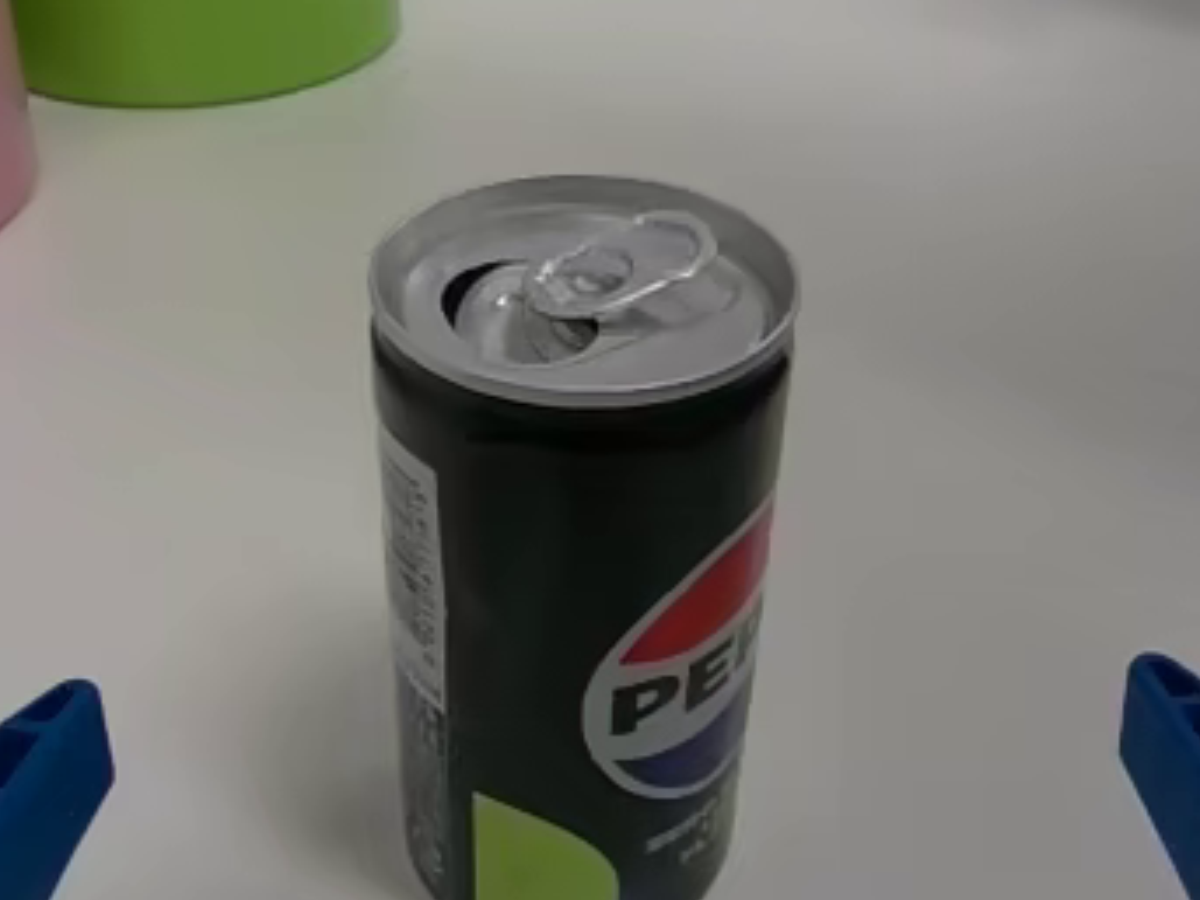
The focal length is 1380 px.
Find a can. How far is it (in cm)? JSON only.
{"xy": [582, 562], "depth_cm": 15.8}
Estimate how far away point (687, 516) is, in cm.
15.8
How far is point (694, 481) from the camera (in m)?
0.156
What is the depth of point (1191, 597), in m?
0.269
